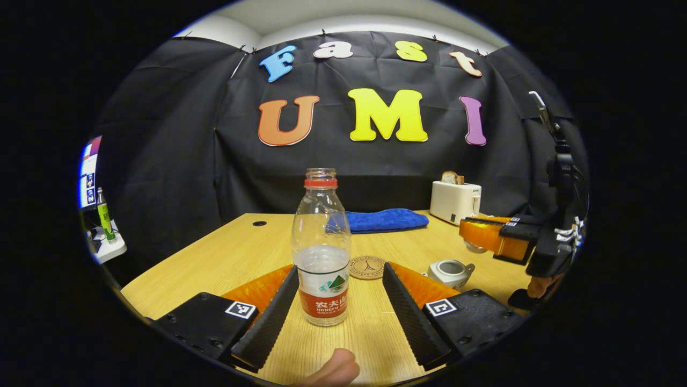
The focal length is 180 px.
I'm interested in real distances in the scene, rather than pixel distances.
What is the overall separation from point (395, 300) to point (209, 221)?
2.681 ft

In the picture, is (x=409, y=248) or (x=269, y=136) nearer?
(x=409, y=248)

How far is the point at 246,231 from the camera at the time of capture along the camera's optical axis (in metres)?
0.468

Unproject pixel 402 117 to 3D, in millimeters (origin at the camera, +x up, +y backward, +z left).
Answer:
(386, -642, -261)

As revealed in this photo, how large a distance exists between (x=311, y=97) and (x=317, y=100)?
0.041 meters

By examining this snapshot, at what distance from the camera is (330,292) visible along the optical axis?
141 millimetres

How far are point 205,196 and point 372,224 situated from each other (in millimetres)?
713

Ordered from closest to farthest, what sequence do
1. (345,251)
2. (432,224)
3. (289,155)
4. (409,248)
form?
(345,251)
(409,248)
(432,224)
(289,155)

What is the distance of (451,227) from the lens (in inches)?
19.42

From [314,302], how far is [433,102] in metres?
0.922

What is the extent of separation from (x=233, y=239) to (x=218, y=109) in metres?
0.722

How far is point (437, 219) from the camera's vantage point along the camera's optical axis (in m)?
0.584

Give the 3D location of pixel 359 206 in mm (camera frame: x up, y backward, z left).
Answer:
(-52, -701, -71)

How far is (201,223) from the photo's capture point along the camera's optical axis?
21.69 inches

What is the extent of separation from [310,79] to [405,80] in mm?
473

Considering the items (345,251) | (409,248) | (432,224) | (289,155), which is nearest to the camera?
(345,251)

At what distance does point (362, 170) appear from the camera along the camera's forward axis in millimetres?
669

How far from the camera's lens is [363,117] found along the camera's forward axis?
0.649 meters

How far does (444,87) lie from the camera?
60.0cm

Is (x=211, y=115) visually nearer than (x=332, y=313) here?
No

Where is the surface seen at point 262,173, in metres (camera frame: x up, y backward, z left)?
(0.107, -0.677, 0.347)

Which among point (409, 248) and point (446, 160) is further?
point (446, 160)

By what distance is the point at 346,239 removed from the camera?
0.482 feet
